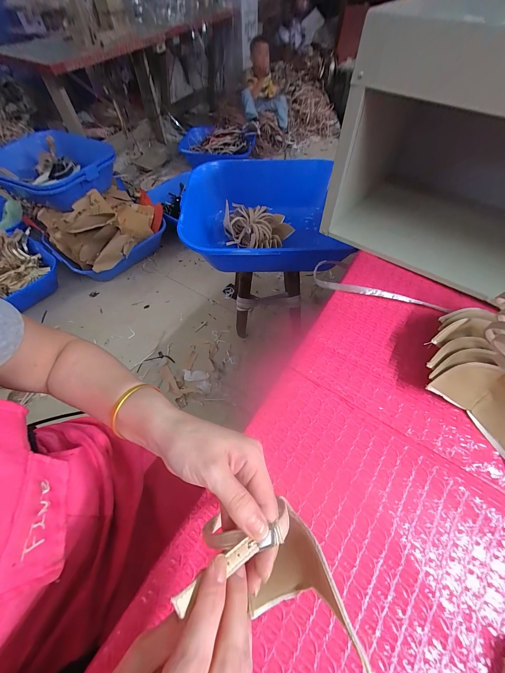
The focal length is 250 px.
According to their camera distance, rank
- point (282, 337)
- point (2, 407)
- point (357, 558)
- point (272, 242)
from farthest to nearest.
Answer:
point (282, 337)
point (272, 242)
point (357, 558)
point (2, 407)

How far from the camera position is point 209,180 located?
1.063 metres

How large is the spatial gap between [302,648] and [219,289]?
140.5 centimetres

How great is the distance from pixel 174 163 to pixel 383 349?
279.1 centimetres

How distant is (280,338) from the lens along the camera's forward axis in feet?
4.087

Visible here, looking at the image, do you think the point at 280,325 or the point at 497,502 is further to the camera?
the point at 280,325

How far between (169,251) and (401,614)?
1.821m

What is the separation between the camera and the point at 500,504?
260 mm

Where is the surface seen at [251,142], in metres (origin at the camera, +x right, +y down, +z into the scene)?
(-0.013, -1.794, 2.296)

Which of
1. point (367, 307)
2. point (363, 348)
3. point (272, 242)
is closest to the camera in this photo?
point (363, 348)

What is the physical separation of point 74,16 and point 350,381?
9.265ft

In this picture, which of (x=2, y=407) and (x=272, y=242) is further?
(x=272, y=242)

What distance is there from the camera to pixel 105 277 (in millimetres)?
1528

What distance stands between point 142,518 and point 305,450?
24.6 cm

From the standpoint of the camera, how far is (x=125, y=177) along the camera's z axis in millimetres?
2110

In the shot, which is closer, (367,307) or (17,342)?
(17,342)

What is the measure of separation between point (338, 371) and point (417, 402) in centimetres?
10.1

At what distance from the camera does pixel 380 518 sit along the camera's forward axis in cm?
25.4

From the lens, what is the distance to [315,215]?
3.395 ft

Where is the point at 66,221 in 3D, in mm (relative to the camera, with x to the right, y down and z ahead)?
(-924, -572, 1233)

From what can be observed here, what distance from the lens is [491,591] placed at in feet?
0.746

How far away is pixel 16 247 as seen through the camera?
1.428 metres

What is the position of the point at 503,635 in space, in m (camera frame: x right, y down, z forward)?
(0.216, 0.256, 0.213)
